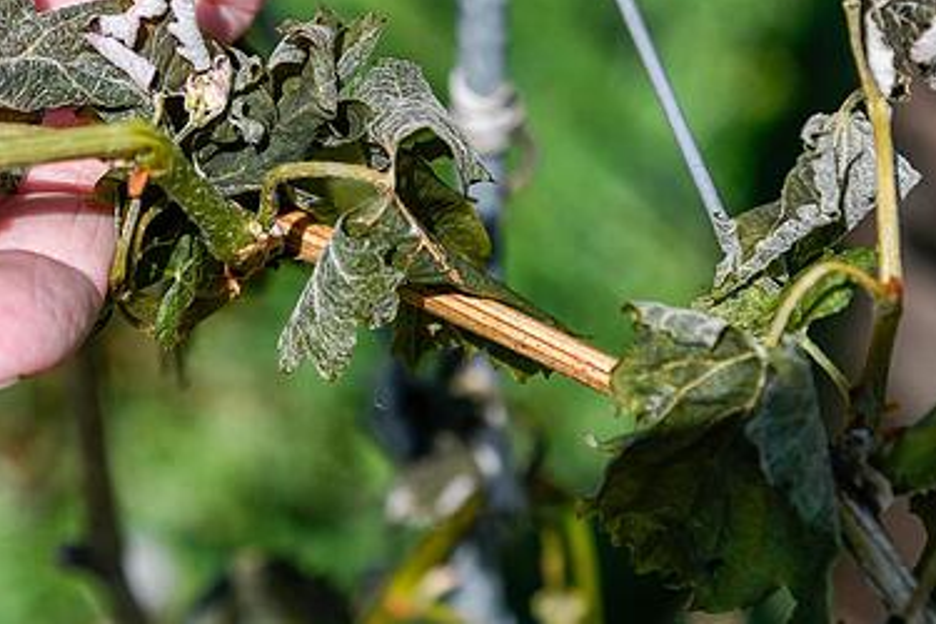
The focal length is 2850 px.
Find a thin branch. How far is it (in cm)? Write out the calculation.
Location: (475, 315)
Edge pixels: (275, 225), (612, 375)
Apparent size = √((612 - 275)² + (375 - 225)²) = 369 px
Actual size ≈ 4.4 cm
Distance = focal length × actual size / apparent size = 2850 × 4.4 / 369 = 34.0 cm
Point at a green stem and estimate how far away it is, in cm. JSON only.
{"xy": [882, 213], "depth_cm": 32.3}
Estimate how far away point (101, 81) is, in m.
0.356
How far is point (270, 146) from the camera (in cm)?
35.7
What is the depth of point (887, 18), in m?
0.330
